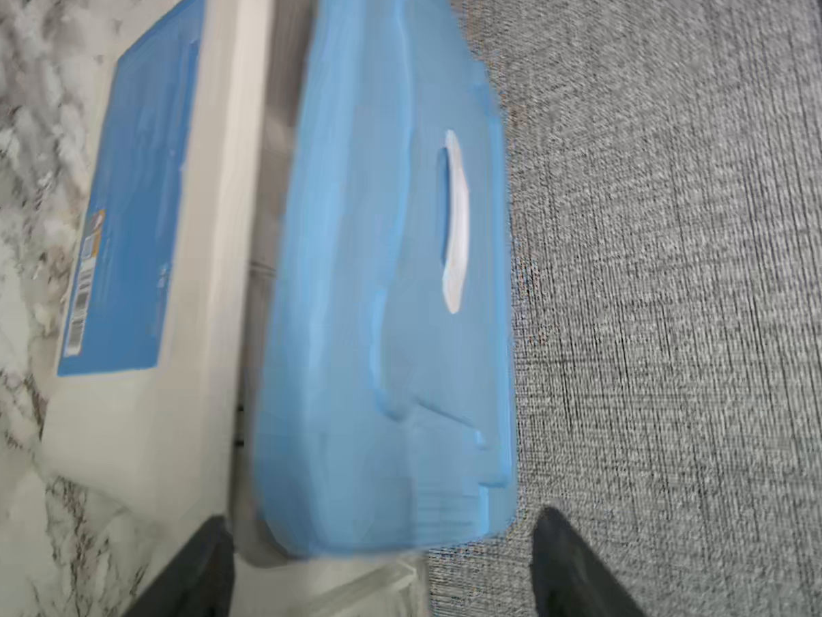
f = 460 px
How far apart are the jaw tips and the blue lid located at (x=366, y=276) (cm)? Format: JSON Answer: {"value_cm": 11.0}
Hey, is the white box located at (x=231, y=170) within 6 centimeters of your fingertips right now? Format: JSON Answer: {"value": false}
